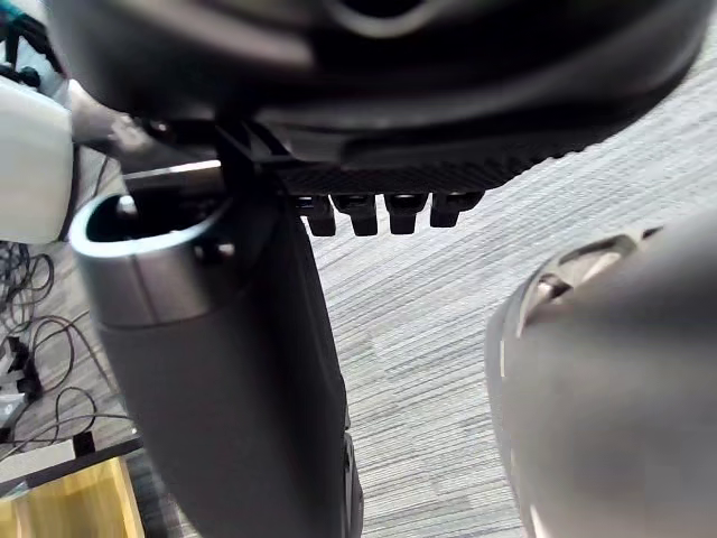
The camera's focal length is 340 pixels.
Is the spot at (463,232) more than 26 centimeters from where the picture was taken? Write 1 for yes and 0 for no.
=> 1
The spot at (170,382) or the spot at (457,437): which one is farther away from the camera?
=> the spot at (457,437)
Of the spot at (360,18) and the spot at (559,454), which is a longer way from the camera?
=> the spot at (559,454)
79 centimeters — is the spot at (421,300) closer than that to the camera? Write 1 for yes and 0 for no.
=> 1
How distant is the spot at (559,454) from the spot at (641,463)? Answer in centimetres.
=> 2.9 centimeters
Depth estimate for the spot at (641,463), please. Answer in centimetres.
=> 10.3 centimeters
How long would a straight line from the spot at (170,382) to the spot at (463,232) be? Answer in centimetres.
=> 54.8 centimeters
